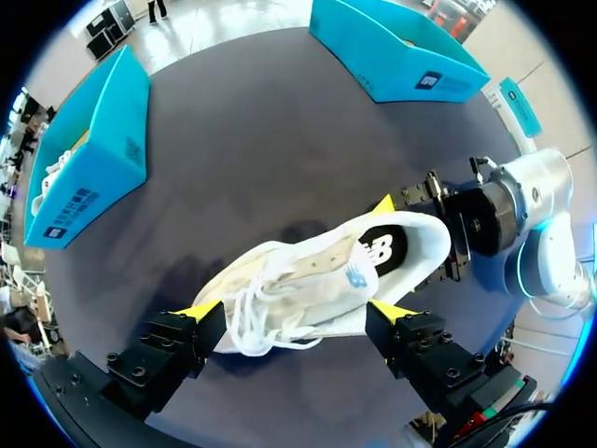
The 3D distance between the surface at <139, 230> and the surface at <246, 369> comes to 26 centimetres.
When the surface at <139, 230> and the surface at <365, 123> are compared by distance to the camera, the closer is the surface at <139, 230>.
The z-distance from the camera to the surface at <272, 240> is 24 centimetres.
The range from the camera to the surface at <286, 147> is 26 centimetres.
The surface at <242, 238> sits 24 centimetres from the camera.
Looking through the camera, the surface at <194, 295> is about 23 centimetres away.
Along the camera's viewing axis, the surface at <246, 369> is 22 centimetres out.
